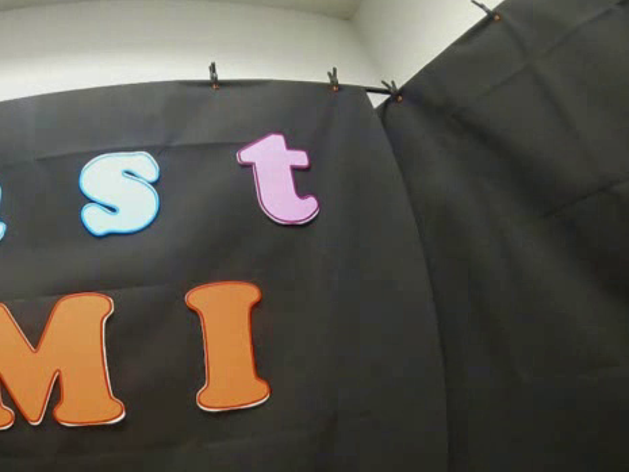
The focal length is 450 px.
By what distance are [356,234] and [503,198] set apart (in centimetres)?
38.3

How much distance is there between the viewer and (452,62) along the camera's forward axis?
1.117m

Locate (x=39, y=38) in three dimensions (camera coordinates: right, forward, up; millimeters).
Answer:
(-1155, 1564, 1161)

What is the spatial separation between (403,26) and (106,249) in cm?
219.0

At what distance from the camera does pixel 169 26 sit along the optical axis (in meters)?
1.946

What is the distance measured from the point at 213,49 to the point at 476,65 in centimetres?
138.2

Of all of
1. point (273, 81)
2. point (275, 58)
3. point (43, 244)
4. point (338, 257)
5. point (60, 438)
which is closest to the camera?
point (60, 438)

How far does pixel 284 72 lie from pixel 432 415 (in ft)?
5.972

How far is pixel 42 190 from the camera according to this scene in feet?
2.760

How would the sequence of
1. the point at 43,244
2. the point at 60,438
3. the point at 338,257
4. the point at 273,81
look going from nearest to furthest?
the point at 60,438 < the point at 43,244 < the point at 338,257 < the point at 273,81

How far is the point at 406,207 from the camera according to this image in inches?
44.94

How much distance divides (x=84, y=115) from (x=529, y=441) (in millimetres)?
1362

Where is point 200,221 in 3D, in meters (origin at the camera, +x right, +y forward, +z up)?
(-0.245, 0.924, 0.040)

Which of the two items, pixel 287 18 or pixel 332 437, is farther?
pixel 287 18

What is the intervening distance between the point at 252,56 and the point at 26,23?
1.141 meters

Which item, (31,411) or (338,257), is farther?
(338,257)

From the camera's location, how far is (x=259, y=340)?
33.83 inches

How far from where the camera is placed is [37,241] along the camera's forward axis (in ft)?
2.574

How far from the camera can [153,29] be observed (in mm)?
1892

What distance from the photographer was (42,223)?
0.806 meters

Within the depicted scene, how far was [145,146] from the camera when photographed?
982mm

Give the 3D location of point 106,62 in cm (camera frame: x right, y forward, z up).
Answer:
(-84.6, 166.5, 94.3)

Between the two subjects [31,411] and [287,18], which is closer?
[31,411]
